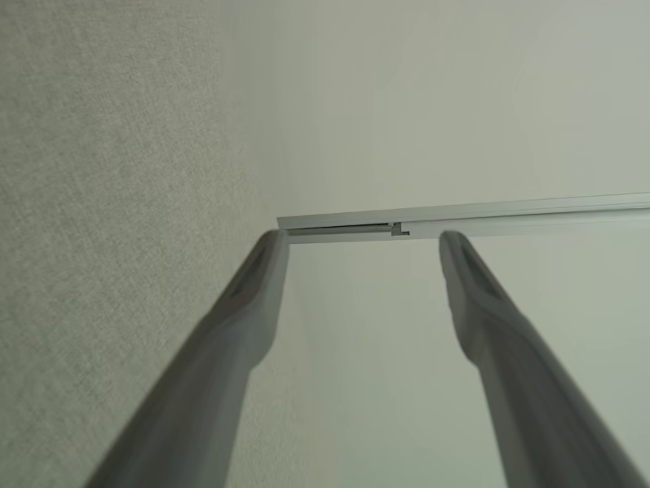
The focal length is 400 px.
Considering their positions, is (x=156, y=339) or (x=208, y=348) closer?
(x=208, y=348)

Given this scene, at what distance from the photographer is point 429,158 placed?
2.233 feet

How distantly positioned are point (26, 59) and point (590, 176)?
2.484 ft

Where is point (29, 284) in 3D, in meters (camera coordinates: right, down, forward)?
(-0.111, 0.015, 0.164)

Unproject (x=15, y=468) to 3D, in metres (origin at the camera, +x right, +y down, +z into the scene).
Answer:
(-0.112, 0.081, 0.158)

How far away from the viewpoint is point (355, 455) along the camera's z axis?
44.37 inches

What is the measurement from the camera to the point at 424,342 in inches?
35.01

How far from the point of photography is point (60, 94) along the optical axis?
17.7cm

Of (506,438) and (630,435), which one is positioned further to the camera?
(630,435)

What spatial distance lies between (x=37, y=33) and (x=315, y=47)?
52.0 cm

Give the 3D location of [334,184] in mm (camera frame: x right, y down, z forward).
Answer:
(19, -110, 737)

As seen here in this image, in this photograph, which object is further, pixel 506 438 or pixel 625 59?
pixel 625 59

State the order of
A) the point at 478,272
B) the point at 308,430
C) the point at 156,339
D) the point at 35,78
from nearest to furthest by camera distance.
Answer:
the point at 478,272 < the point at 35,78 < the point at 156,339 < the point at 308,430

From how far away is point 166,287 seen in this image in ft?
0.796

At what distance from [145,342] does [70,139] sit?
106 millimetres

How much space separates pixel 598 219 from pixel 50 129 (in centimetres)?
79.3

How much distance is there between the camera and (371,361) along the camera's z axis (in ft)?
3.101

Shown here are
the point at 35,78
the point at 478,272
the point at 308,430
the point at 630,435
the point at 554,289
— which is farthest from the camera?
the point at 630,435

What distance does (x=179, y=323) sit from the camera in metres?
0.252

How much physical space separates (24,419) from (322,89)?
0.597m

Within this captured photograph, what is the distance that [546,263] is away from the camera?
0.727 m

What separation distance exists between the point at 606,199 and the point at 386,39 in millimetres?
481

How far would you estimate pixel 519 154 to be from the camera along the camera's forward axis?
0.649 meters
